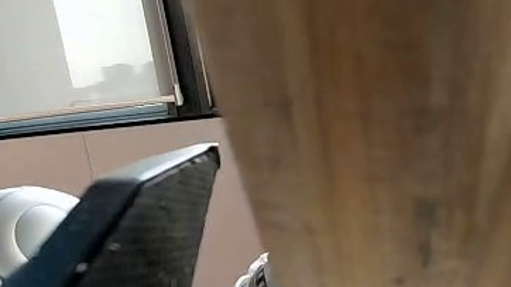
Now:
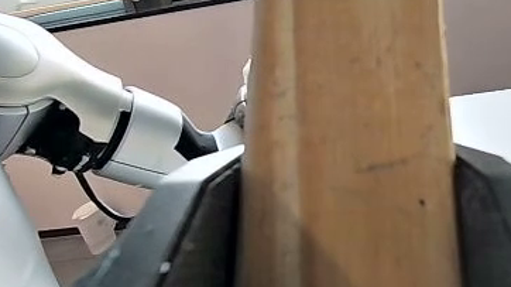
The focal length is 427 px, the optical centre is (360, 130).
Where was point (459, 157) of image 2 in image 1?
on the gripper
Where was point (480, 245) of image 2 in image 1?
on the gripper
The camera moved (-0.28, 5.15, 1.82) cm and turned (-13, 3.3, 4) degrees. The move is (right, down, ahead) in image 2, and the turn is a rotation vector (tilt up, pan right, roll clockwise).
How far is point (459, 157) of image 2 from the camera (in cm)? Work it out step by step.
In image 1: it moves with the camera, so can't triangulate
Estimated depth ≈ 8.6 cm
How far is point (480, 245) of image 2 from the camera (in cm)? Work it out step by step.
In image 1: it moves with the camera, so can't triangulate
Estimated depth ≈ 7.3 cm
